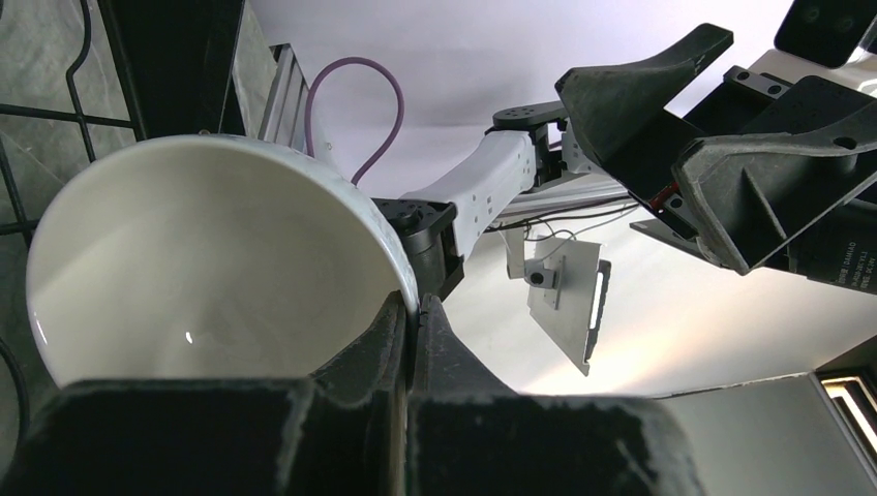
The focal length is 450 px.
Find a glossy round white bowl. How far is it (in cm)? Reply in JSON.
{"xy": [217, 262], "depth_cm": 15.4}
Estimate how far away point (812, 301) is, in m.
1.689
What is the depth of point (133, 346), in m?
0.147
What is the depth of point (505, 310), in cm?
140.6
